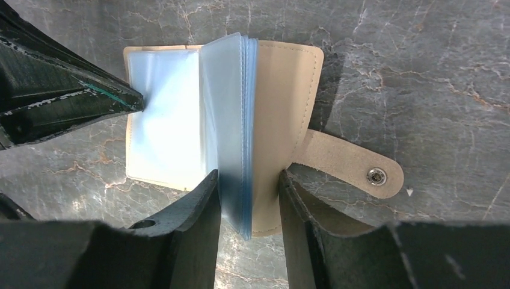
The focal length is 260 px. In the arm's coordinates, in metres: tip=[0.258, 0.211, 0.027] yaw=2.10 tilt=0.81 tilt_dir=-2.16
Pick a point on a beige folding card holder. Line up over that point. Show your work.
Beige folding card holder: at (287, 144)
Where the gripper would land: (250, 174)
Gap right in the image ≈ 0.018 m
Gap up in the image ≈ 0.017 m
Image right, in the arm's axes = (cos(yaw), sin(yaw)) = (cos(2.10), sin(2.10)) = (-0.505, 0.863)
Image up, in the arm's axes = (-sin(yaw), cos(yaw)) = (-0.863, -0.505)
Move = gap right * image right + gap up * image up = 0.018 * (-0.505, 0.863) + 0.017 * (-0.863, -0.505) = (-0.024, 0.007) m
New position = tip + move = (0.258, 0.211) + (-0.024, 0.007) = (0.234, 0.218) m
Length of the move = sqrt((-0.024)^2 + 0.007^2) = 0.025 m
Lined up already (within 0.02 m)? 0.025 >= 0.02, so no
